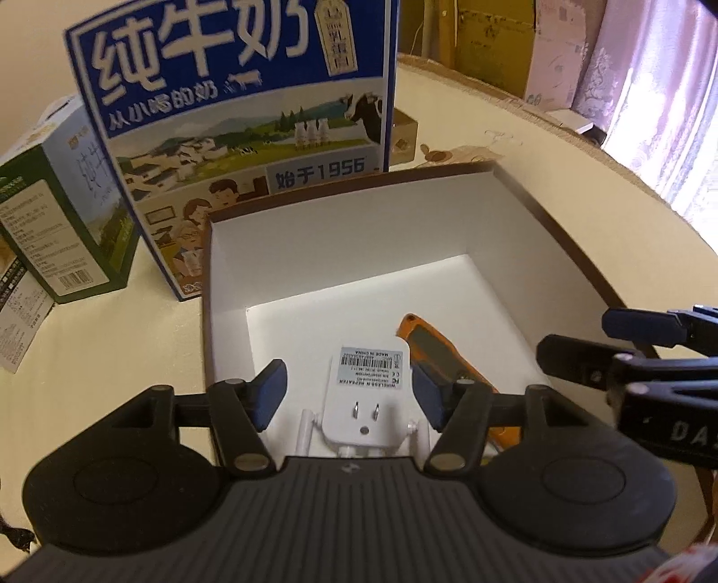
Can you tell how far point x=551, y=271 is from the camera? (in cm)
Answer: ~22.7 cm
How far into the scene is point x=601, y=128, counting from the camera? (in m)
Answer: ~1.077 m
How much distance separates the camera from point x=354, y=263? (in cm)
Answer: ~30.5 cm
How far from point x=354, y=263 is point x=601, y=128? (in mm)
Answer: ~1544 mm
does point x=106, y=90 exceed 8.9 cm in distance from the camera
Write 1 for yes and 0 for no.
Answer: 1
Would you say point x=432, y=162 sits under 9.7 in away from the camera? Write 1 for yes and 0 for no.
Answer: 0
